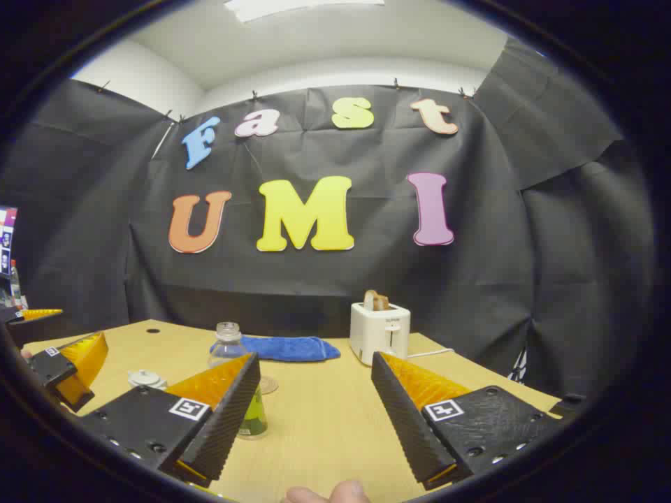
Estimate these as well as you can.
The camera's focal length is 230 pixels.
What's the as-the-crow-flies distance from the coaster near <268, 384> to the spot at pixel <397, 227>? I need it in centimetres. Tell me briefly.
Looks like 67.0cm.
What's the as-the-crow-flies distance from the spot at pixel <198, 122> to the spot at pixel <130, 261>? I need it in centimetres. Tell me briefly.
Looks like 105.8cm.
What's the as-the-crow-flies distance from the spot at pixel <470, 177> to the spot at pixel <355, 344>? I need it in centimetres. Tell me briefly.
Looks like 84.5cm.
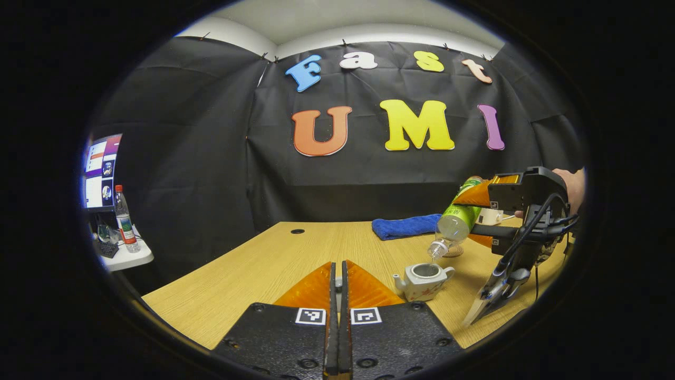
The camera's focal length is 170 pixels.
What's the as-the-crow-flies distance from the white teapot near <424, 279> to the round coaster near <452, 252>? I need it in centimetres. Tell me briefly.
Looks like 23.2cm.
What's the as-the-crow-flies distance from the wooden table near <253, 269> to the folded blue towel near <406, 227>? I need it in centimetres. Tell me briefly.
Looks like 48.4cm.
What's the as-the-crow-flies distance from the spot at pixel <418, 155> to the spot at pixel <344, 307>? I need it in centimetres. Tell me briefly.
Looks like 74.7cm.
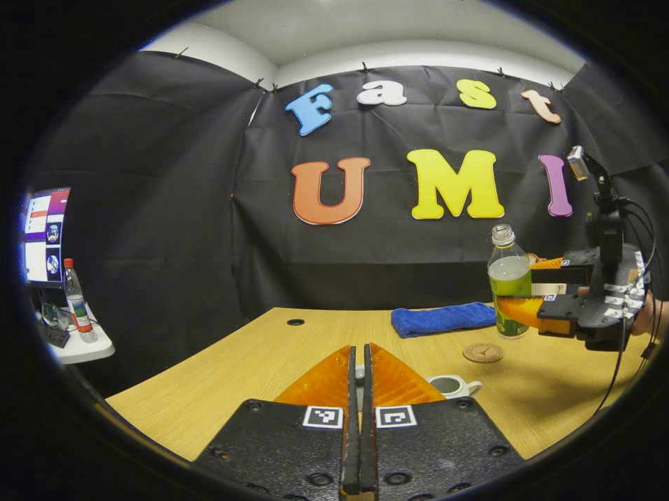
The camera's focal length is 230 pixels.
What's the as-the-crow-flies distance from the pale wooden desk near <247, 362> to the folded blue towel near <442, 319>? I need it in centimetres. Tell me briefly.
Looks like 49.5cm.
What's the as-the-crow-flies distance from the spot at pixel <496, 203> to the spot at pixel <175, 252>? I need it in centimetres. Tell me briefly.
Looks like 115.3cm.
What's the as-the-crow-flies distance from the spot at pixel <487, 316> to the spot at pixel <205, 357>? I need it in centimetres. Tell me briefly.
Looks like 70.8cm.
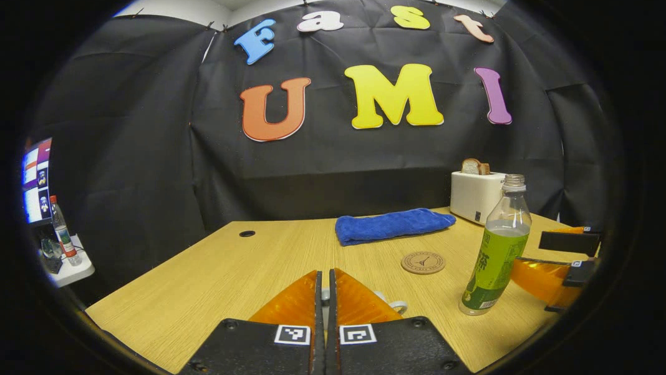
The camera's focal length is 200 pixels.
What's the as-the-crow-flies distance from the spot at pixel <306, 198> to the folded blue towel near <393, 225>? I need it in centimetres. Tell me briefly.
Looks like 34.1cm.
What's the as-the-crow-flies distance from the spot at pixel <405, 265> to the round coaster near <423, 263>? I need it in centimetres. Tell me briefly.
Looks like 3.6cm.
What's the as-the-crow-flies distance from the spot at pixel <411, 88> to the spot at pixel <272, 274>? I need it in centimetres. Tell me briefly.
Looks like 79.0cm.
